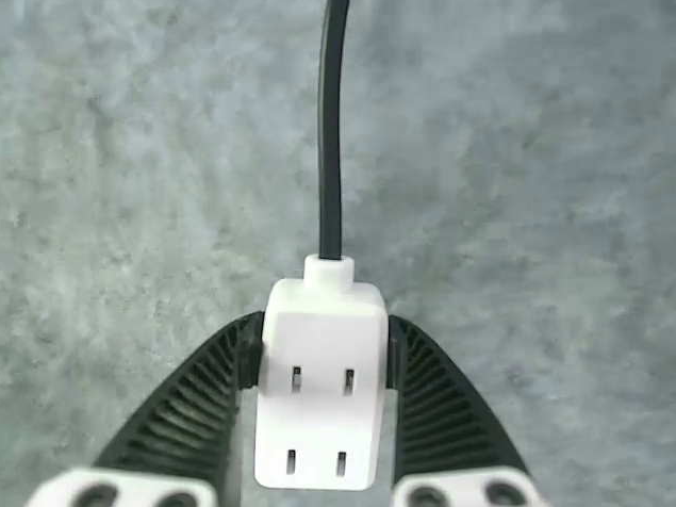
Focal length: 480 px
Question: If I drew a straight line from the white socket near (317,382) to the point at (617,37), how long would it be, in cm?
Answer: Just about 12 cm.

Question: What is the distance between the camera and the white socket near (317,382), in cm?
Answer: Somewhere near 12 cm.

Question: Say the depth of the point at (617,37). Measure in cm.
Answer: Its depth is about 13 cm.

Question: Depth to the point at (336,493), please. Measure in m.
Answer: It's 0.17 m away.

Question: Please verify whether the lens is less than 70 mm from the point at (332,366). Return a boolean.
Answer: false

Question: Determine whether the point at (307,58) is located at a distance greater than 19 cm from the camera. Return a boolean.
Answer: false

